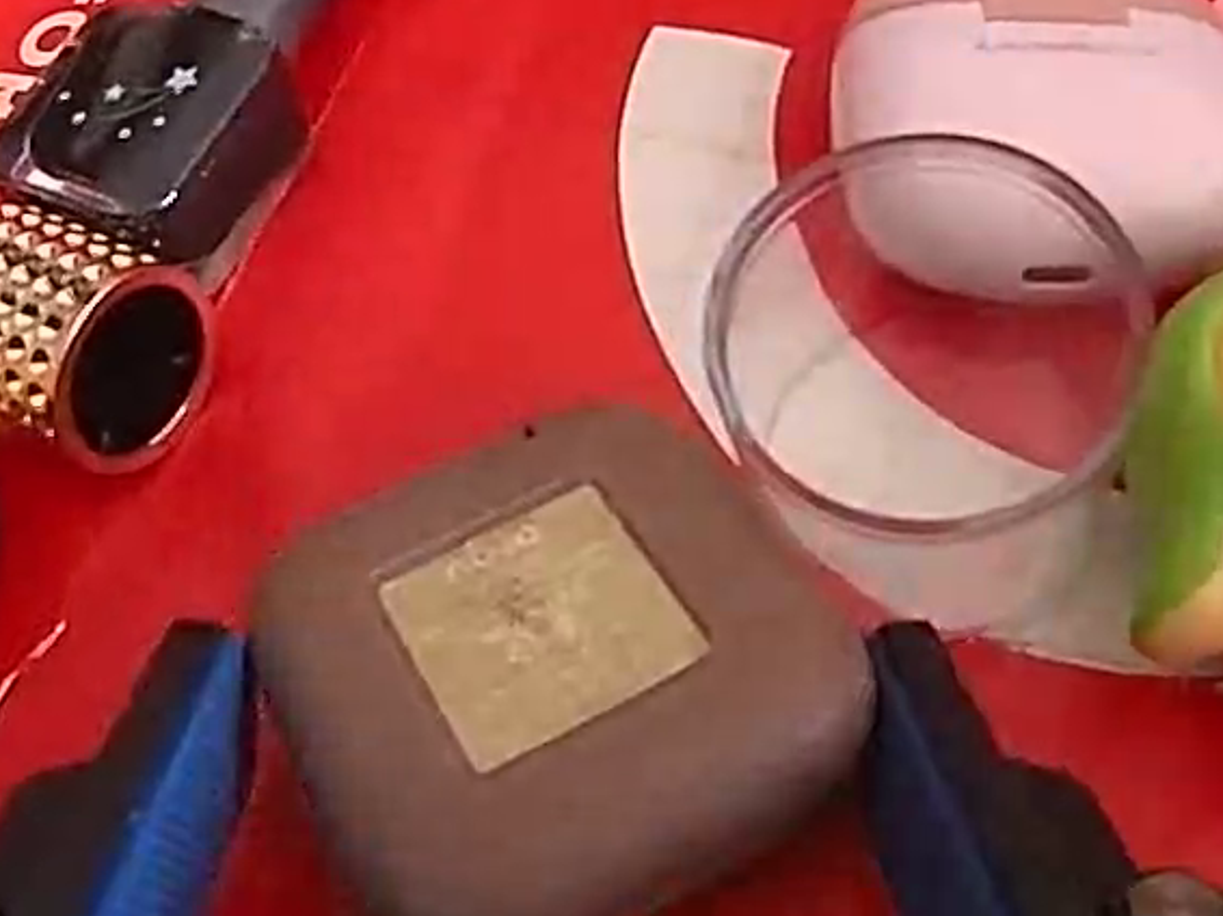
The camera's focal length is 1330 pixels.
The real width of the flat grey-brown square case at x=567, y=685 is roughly 5 centimeters.
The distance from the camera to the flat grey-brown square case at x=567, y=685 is 11 centimeters.
